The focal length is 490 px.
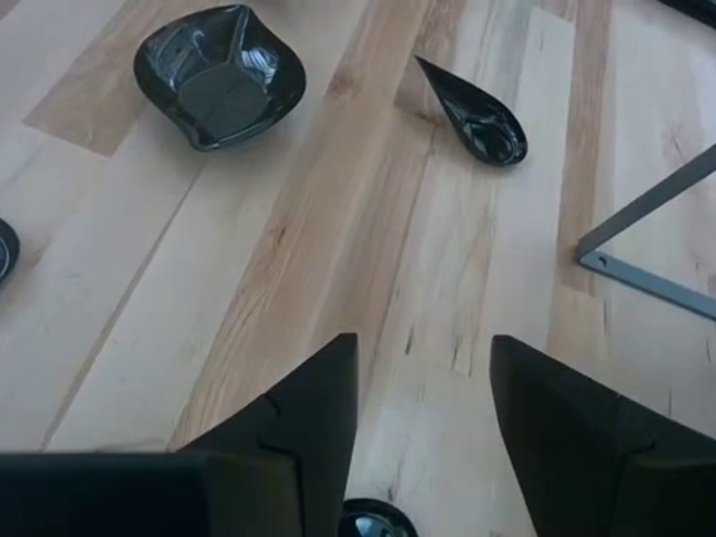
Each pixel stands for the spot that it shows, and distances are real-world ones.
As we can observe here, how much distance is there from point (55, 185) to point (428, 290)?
20.0 centimetres

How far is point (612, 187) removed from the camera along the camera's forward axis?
0.351 metres

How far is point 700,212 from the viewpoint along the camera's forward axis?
36.6cm

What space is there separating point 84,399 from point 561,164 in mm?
326

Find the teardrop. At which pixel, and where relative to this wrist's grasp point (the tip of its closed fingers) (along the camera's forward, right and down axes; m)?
(470,114), offset (0.218, 0.061, -0.124)

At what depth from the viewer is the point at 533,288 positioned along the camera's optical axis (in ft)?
0.965

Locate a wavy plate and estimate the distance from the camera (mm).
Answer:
(220, 75), 280 mm

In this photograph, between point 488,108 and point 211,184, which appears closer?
point 211,184

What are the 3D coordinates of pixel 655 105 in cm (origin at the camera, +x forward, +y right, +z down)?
(41.1, 26.1, -14.3)

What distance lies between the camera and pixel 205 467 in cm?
3.6

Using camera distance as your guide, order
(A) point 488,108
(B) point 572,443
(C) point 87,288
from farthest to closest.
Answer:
1. (A) point 488,108
2. (C) point 87,288
3. (B) point 572,443

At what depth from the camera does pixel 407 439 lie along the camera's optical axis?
237 millimetres

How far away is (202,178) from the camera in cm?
26.8

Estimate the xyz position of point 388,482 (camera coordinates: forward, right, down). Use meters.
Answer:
(0.226, 0.015, 0.100)

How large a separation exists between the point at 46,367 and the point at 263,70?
0.191m

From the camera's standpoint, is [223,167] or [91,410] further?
[223,167]

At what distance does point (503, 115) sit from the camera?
333 millimetres

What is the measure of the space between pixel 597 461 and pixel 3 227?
25.5 cm

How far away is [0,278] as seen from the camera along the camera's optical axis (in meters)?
0.215
